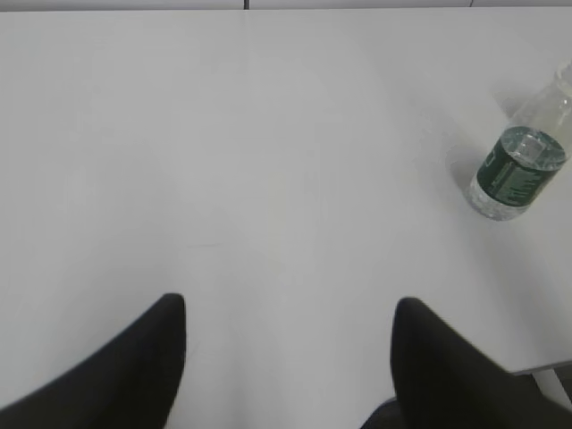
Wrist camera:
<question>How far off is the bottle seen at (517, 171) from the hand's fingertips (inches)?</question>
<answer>13.3 inches</answer>
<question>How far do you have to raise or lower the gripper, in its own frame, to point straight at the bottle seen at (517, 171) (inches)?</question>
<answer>down: 1.5 inches</answer>
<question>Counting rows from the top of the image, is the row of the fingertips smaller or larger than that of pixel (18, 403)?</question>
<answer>smaller</answer>
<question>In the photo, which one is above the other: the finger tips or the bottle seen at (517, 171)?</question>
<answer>the bottle seen at (517, 171)</answer>
